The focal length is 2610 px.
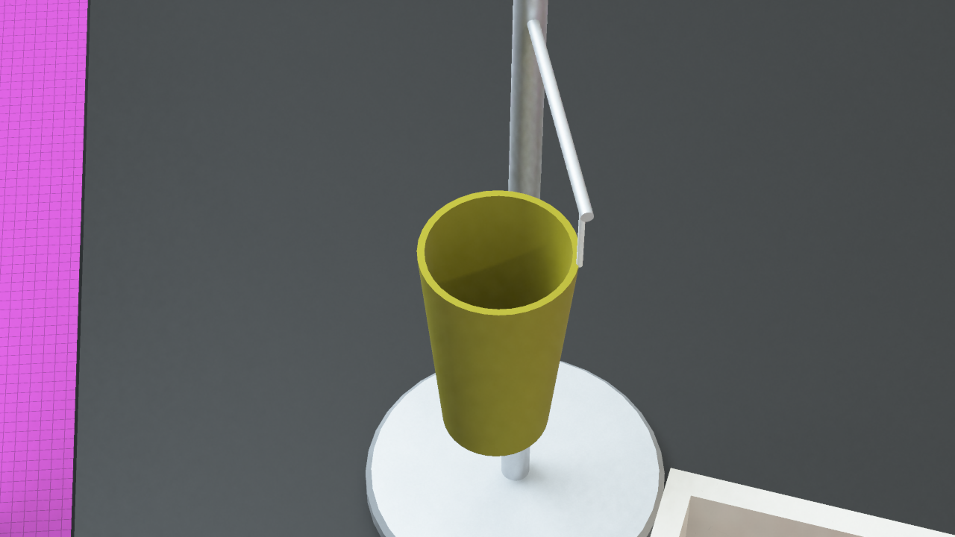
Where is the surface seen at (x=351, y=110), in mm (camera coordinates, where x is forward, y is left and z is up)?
(1515, 73, 91)

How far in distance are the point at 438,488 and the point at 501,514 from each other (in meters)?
0.036

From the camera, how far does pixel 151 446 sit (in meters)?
1.360

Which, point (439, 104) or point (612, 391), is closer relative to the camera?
point (612, 391)

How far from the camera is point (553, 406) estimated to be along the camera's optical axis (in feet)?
4.466

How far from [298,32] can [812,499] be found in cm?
43.6

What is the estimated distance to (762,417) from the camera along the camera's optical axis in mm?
1375

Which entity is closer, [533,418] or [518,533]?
[533,418]

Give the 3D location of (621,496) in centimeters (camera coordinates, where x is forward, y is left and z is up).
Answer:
(132.5, -7.3, -11.6)

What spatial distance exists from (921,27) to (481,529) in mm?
456

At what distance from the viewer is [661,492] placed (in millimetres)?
1329

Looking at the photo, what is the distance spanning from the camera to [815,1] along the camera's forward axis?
1.576m

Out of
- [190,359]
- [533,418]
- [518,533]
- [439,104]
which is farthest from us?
[439,104]

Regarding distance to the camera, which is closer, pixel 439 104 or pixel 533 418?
pixel 533 418

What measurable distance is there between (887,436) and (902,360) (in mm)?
52

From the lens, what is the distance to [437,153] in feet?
4.901

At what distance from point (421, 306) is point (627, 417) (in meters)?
0.138

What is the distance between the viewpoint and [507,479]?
133.1 cm

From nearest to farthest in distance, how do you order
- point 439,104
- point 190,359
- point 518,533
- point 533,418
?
point 533,418, point 518,533, point 190,359, point 439,104

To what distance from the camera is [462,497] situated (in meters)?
1.324

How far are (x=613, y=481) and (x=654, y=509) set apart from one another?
26 mm

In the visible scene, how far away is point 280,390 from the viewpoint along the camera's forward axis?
1.384 metres

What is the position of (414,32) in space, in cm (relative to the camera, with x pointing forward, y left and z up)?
(155.6, 3.8, 14.1)
